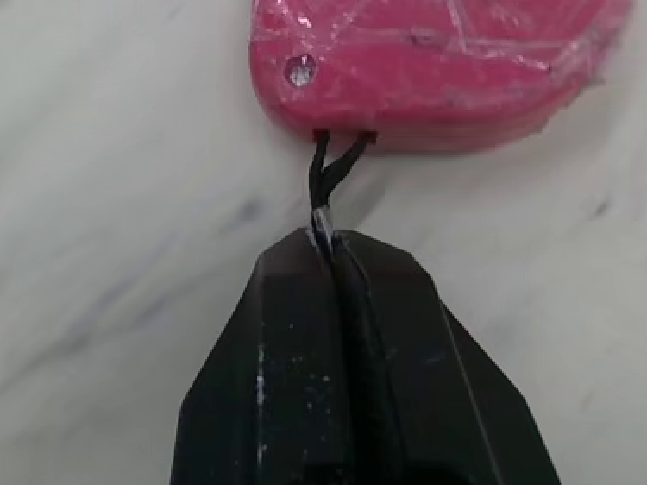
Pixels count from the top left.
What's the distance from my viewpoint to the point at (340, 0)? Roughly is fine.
Approximately 10 centimetres.
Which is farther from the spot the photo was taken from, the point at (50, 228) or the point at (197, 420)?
The point at (50, 228).
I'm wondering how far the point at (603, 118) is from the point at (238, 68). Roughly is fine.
Approximately 6 centimetres.
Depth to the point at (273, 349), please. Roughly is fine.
Approximately 7 centimetres.
